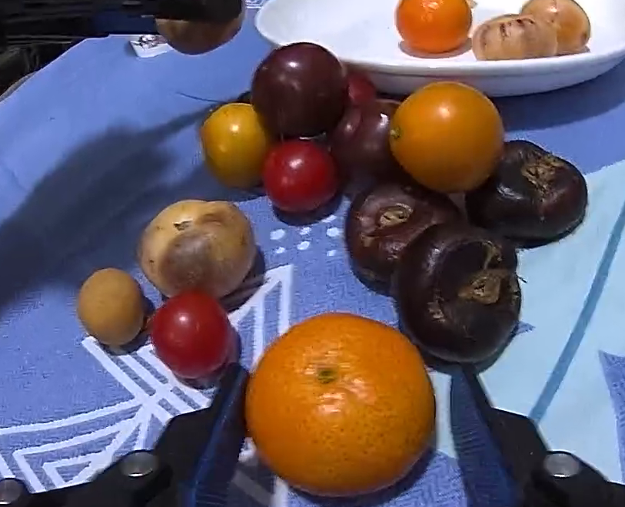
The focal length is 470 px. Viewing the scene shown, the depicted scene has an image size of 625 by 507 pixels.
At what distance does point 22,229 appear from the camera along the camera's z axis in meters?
0.241

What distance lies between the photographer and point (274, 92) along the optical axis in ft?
0.581

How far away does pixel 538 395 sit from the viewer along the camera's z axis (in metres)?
0.123

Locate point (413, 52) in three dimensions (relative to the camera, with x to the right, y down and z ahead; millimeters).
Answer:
(59, -121, 262)

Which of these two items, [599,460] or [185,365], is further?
[185,365]

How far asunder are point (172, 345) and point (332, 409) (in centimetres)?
6.3

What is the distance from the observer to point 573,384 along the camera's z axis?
0.122m

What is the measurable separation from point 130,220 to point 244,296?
8.7cm

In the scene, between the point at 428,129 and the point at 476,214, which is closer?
the point at 428,129

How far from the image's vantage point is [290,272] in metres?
0.178

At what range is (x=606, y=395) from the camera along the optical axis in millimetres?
116

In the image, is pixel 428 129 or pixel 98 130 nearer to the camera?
pixel 428 129

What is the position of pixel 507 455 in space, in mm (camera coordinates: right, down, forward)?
(37, 39, 79)

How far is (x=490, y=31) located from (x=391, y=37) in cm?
10.0

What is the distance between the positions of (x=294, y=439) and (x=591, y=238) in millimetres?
131

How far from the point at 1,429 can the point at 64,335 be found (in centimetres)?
5.0

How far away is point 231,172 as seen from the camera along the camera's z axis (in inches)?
7.95

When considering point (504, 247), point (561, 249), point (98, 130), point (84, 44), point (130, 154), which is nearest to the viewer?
point (504, 247)

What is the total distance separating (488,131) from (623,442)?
0.104 meters

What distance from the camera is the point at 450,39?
0.242m

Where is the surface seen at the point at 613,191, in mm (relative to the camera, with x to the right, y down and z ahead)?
(125, -26, 168)

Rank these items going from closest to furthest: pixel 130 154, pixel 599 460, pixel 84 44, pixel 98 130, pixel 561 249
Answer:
pixel 599 460 → pixel 561 249 → pixel 130 154 → pixel 98 130 → pixel 84 44

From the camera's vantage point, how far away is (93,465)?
0.445 ft
